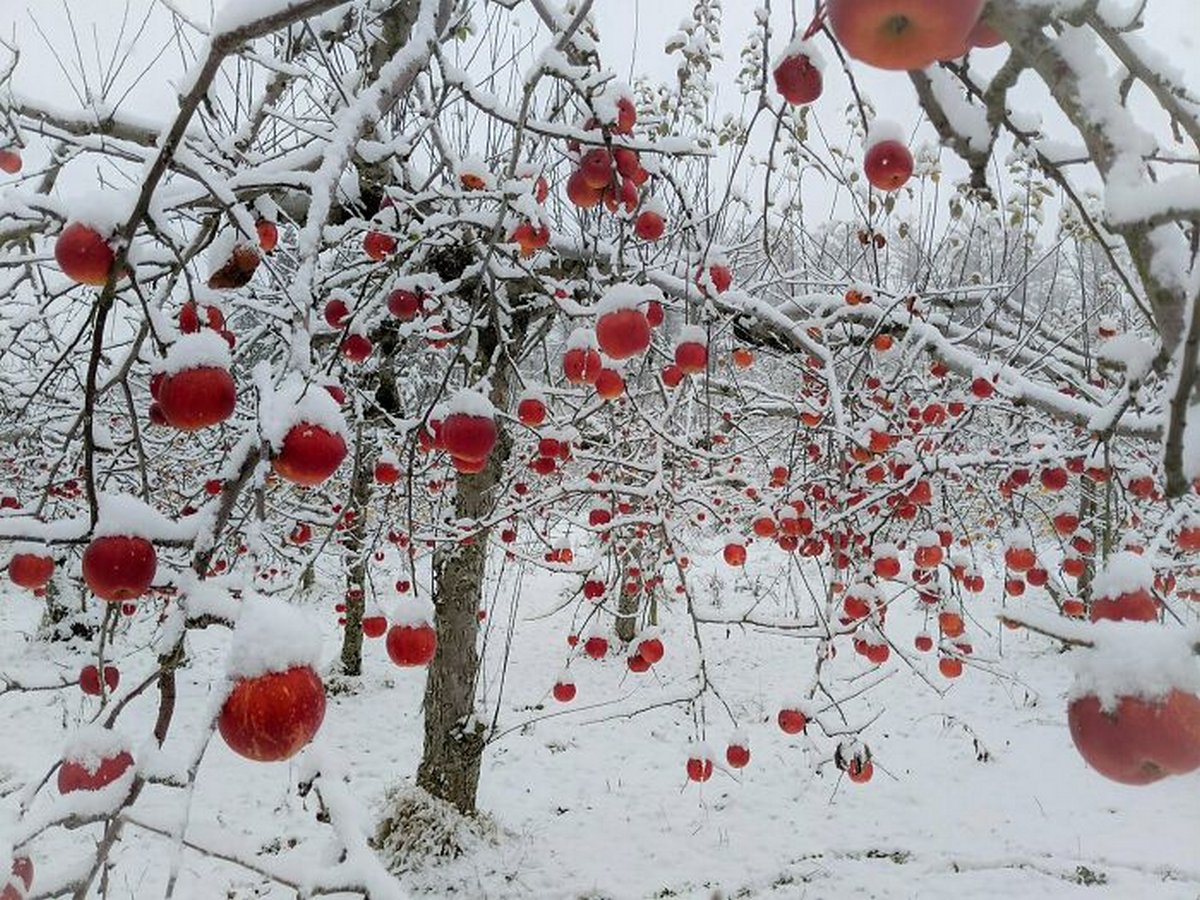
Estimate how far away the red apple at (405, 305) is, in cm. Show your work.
Edge pixels: (387, 305), (422, 305)
Actual size ~ 12.9 cm
Size in the image = 422 - 387 = 35 px
Focal length ~ 800 px
Depth = focal length * actual size / size in the image = 800 * 12.9 / 35 = 294.9 cm
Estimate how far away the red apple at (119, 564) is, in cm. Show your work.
Edge pixels: (81, 565), (157, 565)
Actual size ~ 11.3 cm
Size in the image = 157 - 81 = 76 px
Depth = focal length * actual size / size in the image = 800 * 11.3 / 76 = 118.9 cm
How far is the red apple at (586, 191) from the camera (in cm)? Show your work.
Edge pixels: (569, 175), (599, 203)
Actual size ~ 11.6 cm
Size in the image = sqrt((599 - 569)**2 + (203 - 175)**2) = 41 px
Depth = focal length * actual size / size in the image = 800 * 11.6 / 41 = 226.3 cm
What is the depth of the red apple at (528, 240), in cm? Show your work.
Edge pixels: (510, 238), (550, 238)
Actual size ~ 12.0 cm
Size in the image = 550 - 510 = 40 px
Depth = focal length * actual size / size in the image = 800 * 12.0 / 40 = 240.0 cm
